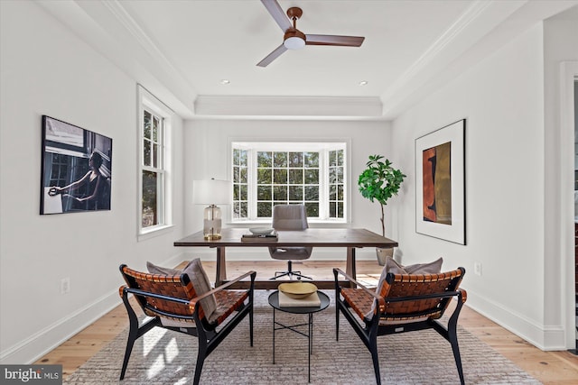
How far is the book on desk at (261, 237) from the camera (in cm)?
266.6
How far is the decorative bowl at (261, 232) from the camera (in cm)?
279.0
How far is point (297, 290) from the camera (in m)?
1.908
